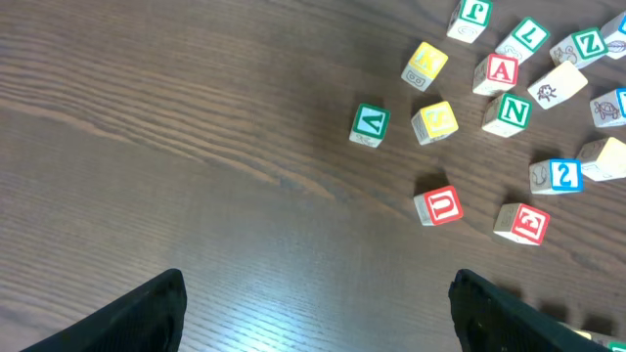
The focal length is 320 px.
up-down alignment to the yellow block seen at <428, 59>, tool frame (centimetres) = up by 4
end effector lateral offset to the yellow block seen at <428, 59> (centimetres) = right by 11
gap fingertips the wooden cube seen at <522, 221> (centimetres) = 27
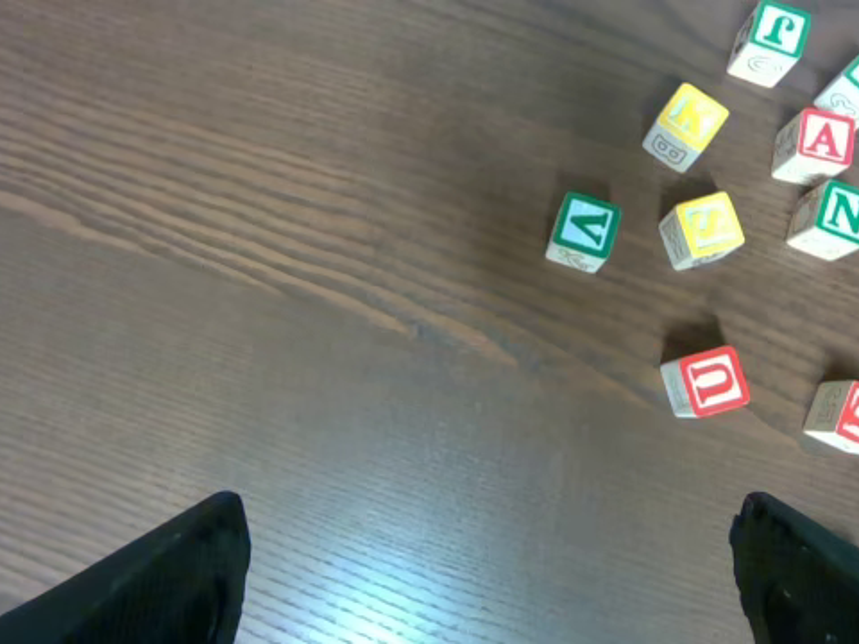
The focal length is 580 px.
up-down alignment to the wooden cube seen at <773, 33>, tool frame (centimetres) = up by 8
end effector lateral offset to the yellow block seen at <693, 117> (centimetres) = right by 11
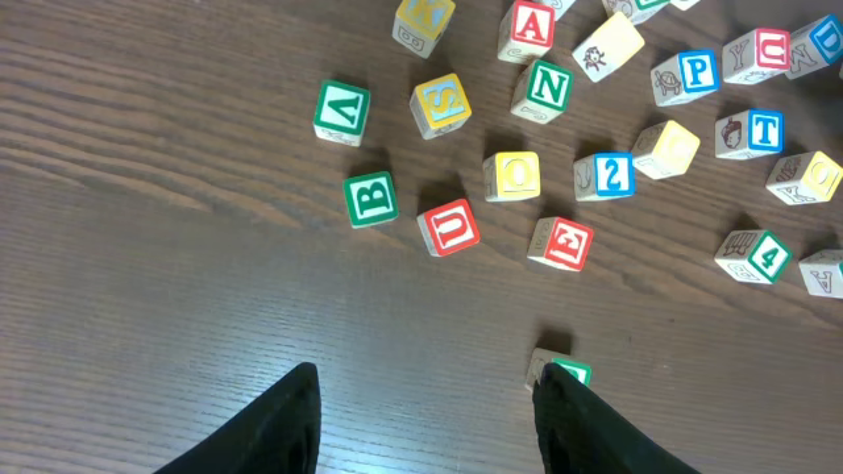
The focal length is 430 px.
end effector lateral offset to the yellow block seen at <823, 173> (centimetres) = right by 30
